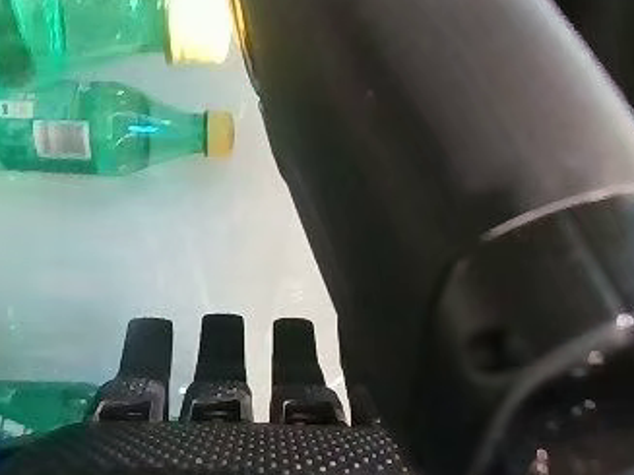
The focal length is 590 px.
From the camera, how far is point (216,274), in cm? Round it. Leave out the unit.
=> 31
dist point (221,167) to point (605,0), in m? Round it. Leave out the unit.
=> 0.20
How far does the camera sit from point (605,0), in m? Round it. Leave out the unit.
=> 0.27
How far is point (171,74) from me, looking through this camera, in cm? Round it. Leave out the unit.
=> 34
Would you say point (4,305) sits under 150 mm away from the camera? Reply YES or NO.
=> NO
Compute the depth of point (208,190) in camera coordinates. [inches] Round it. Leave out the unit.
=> 13
